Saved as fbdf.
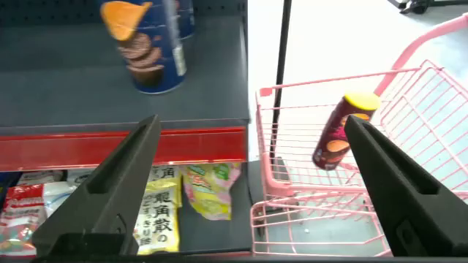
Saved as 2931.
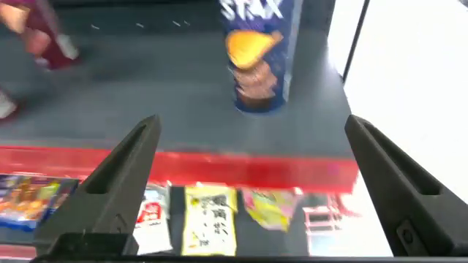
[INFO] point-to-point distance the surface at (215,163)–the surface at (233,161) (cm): 1.9
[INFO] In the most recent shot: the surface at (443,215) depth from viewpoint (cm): 6.8
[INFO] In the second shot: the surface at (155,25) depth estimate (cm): 42.8
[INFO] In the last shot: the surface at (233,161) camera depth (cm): 24.8
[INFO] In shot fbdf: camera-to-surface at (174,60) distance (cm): 25.2
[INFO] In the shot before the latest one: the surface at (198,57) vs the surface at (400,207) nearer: surface at (400,207)
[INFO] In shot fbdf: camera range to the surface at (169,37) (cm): 23.3
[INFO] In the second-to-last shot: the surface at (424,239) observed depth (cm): 6.7
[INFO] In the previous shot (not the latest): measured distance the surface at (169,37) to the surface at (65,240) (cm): 21.1
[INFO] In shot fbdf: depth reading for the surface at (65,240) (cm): 6.0
